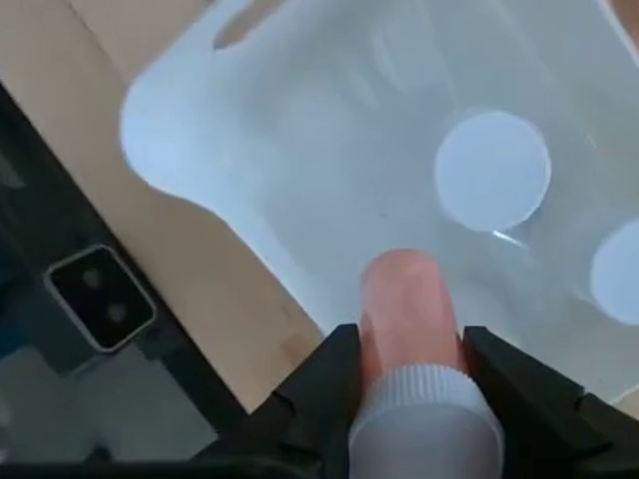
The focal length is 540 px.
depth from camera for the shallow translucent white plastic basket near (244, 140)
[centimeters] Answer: 24.1 cm
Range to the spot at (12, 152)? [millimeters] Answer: 261 mm
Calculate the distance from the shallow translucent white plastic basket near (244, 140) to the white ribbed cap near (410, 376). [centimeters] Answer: 18.1 cm
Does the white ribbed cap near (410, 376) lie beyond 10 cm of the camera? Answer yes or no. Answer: No
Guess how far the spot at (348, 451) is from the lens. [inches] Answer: 3.0 in
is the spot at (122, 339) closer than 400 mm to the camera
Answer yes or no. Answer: Yes
